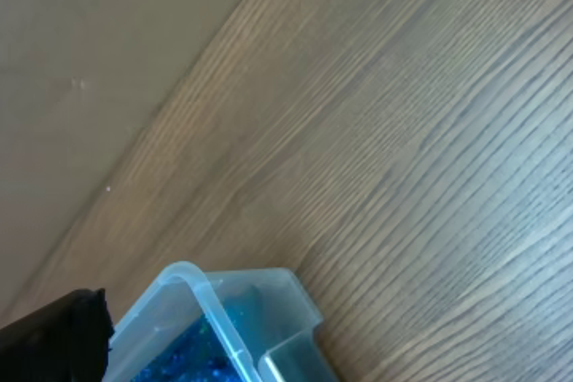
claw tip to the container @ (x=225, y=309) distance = 0.308 m
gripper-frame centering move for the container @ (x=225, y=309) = 0.090 m left; 0.202 m down
